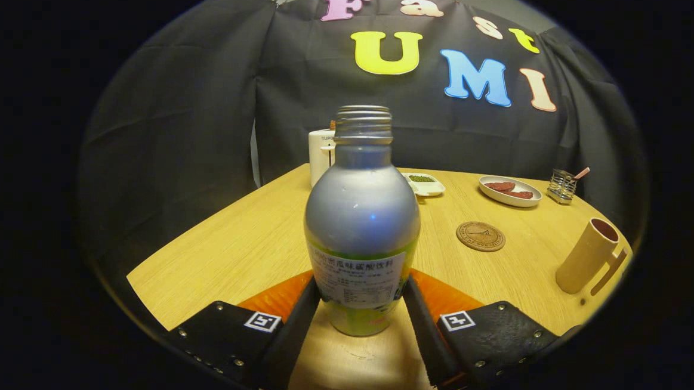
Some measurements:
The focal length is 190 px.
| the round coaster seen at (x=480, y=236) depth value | 0.261 m |
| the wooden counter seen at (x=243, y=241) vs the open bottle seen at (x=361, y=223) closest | The open bottle |
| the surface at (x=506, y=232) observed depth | 0.262 m |
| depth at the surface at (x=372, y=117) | 0.081 m |
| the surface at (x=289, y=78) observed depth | 0.698 m |
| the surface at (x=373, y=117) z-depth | 0.080 m |
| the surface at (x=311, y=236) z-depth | 0.091 m |
